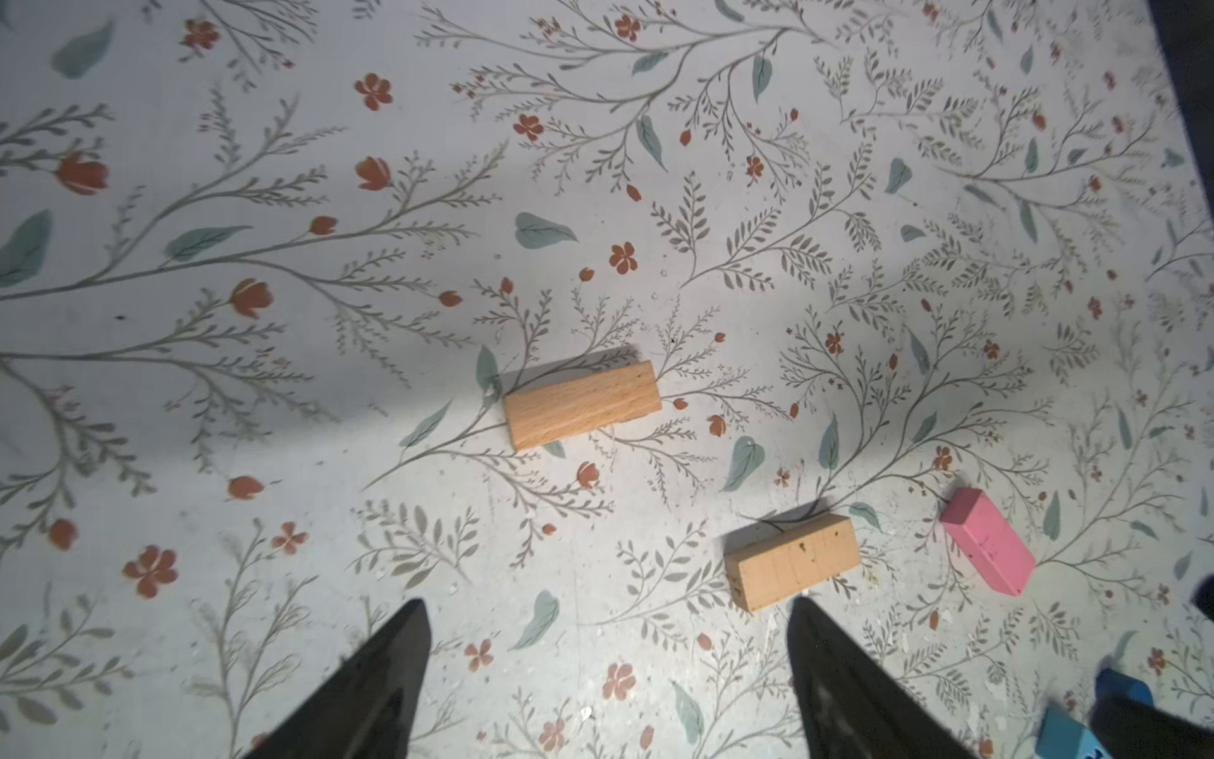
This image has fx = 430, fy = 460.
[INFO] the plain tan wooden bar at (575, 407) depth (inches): 8.0
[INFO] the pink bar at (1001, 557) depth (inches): 10.5
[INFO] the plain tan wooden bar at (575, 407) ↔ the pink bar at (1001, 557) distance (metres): 0.284
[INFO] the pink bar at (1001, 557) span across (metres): 0.032
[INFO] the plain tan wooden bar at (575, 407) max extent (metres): 0.075
